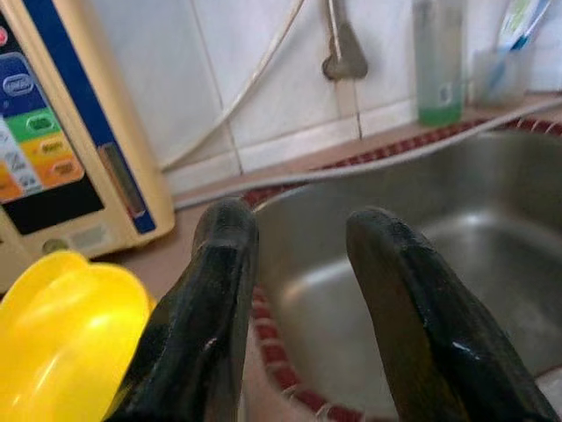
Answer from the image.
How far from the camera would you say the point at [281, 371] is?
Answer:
~7.9 inches.
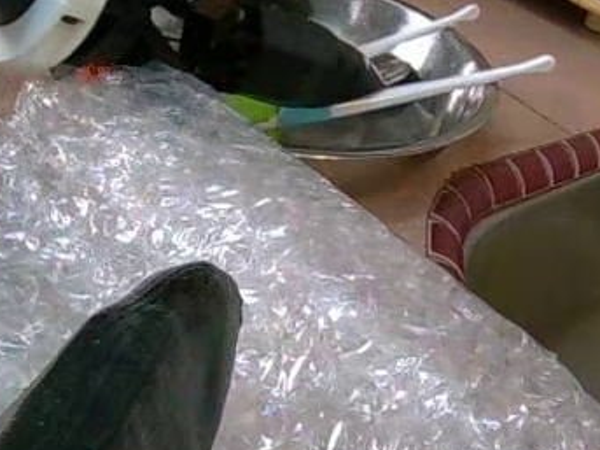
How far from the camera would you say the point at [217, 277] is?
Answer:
~3.8 inches.
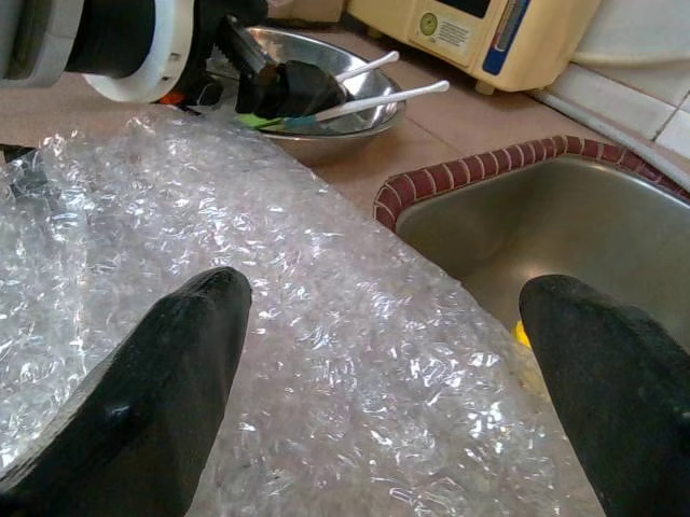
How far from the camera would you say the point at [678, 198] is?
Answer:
~14.2 inches.
